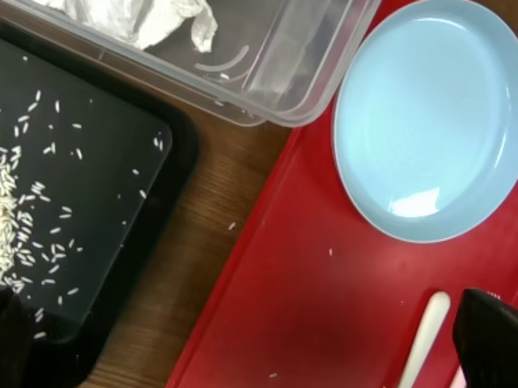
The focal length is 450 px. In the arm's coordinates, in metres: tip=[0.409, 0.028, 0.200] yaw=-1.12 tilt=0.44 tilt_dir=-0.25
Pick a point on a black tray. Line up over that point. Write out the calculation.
Black tray: at (135, 139)
Spot straight below the gripper: (147, 166)
Error right in the picture ≈ -0.007 m
Error up in the picture ≈ 0.019 m
Picture right, in the arm's axes = (cos(yaw), sin(yaw)) = (cos(-1.12), sin(-1.12)) = (0.436, -0.900)
Picture up, in the arm's axes = (-sin(yaw), cos(yaw)) = (0.900, 0.436)
Move = error right * picture right + error up * picture up = -0.007 * (0.436, -0.900) + 0.019 * (0.900, 0.436) = (0.014, 0.015) m
Target = tip + move = (0.409, 0.028) + (0.014, 0.015) = (0.423, 0.043) m
Distance to move = sqrt(0.014^2 + 0.015^2) = 0.021 m
Lined up already (within 0.02 m)? 0.021 >= 0.02, so no
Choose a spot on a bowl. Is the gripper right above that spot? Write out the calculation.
Bowl: at (436, 106)
Spot straight below the gripper: (147, 166)
Error right in the picture ≈ 0.225 m
Error up in the picture ≈ 0.042 m
Picture right, in the arm's axes = (cos(yaw), sin(yaw)) = (cos(-1.12), sin(-1.12)) = (0.436, -0.900)
Picture up, in the arm's axes = (-sin(yaw), cos(yaw)) = (0.900, 0.436)
Move = error right * picture right + error up * picture up = 0.225 * (0.436, -0.900) + 0.042 * (0.900, 0.436) = (0.136, -0.184) m
Target = tip + move = (0.409, 0.028) + (0.136, -0.184) = (0.545, -0.156) m
Distance to move = sqrt(0.136^2 + (-0.184)^2) = 0.229 m
Lined up (within 0.02 m)? 0.229 >= 0.02, so no
